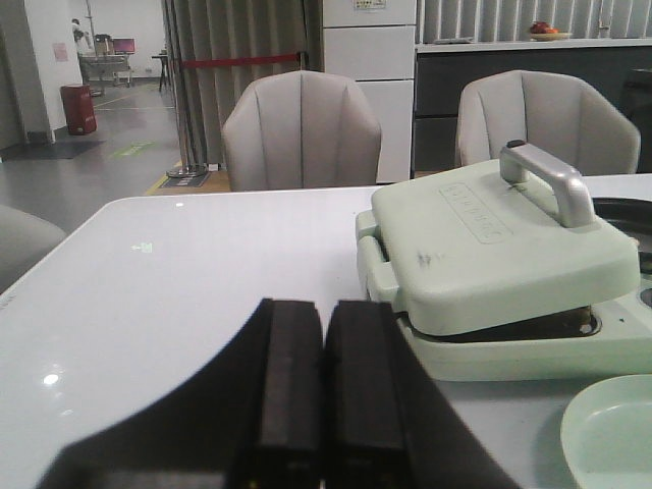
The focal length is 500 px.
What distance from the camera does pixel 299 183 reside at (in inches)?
64.86

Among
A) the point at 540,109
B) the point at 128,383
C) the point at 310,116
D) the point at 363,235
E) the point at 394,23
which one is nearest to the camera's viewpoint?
the point at 128,383

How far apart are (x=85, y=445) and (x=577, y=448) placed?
35.2 centimetres

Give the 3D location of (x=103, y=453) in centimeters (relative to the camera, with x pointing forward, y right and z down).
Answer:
(6.0, -2.7, 2.8)

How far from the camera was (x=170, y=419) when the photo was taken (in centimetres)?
6.8

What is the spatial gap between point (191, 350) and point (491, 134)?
1113 mm

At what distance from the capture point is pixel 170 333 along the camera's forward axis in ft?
1.604

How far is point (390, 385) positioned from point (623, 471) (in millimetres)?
317

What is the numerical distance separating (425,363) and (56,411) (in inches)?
11.25

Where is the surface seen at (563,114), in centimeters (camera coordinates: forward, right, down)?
(135.9, 64.0, -29.0)

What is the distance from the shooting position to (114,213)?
2.741ft

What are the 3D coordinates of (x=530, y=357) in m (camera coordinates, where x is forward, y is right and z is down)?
(0.360, 0.145, 0.097)

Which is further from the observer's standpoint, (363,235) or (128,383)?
(363,235)

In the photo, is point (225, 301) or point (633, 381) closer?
point (633, 381)

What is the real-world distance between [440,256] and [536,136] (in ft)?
3.728

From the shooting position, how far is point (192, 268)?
0.627 m

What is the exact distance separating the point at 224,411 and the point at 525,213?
1.285 feet

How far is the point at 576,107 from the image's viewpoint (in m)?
1.353

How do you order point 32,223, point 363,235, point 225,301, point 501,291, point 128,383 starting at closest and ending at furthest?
point 501,291
point 128,383
point 363,235
point 225,301
point 32,223

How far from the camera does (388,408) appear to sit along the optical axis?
0.256 ft

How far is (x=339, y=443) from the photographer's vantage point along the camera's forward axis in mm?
71

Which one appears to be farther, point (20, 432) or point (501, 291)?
point (20, 432)

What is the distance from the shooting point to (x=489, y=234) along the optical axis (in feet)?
1.315
